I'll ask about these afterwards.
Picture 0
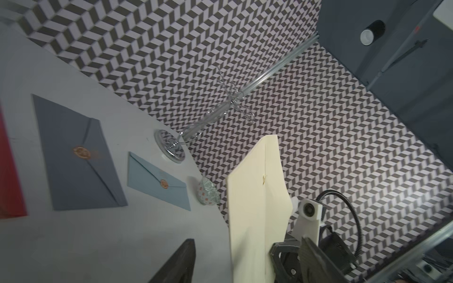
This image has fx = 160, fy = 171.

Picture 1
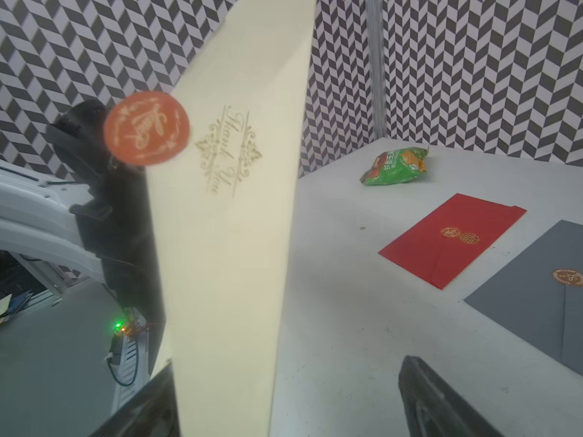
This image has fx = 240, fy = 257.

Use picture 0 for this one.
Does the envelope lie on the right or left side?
left

